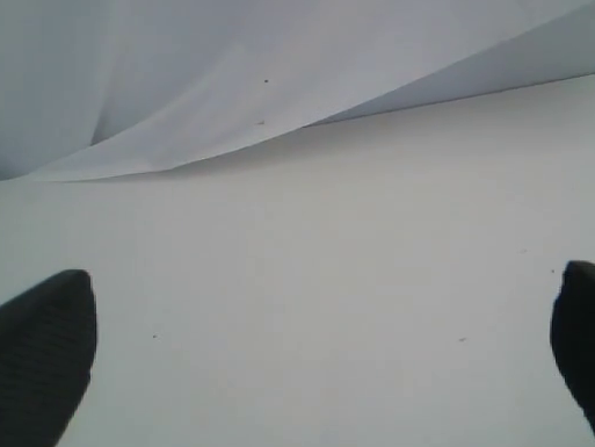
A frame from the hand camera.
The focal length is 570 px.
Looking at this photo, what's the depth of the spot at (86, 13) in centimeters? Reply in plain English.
Seen from the camera, the spot at (86, 13) lies at a depth of 54.3 cm.
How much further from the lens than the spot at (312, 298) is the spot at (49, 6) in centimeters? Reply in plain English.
Depth-wise, the spot at (49, 6) exceeds the spot at (312, 298) by 7.2 cm.
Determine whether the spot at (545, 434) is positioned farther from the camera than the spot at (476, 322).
No.
